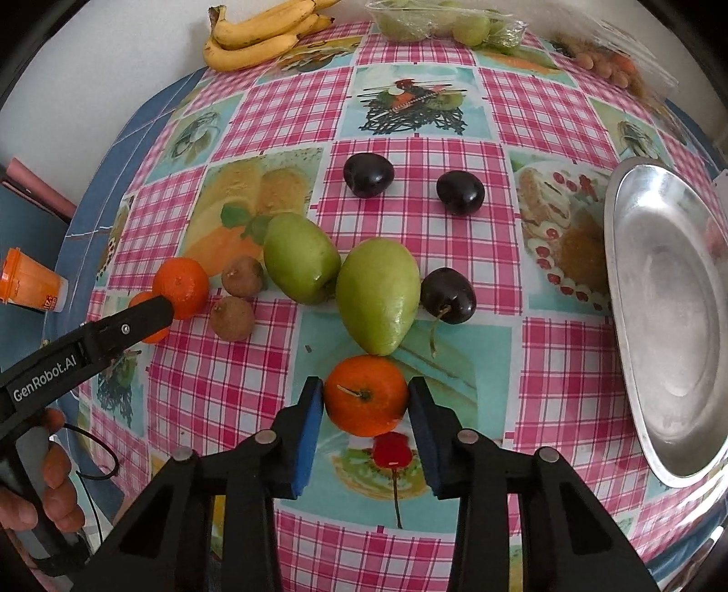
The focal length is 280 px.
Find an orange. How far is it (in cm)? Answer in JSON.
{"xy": [180, 280], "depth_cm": 14.0}
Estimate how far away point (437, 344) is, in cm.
13.4
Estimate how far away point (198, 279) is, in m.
0.149
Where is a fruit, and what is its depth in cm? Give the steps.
Pixel: (377, 284)
Edge pixels: (366, 351), (387, 239)
Size in pixels = sqrt((387 - 366)^2 + (351 - 239)^2) = 114 px
Physical size ≈ 4.9 cm
Distance = focal length * physical size / size in pixels = 280 * 4.9 / 114 = 12.0 cm
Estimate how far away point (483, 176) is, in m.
0.149
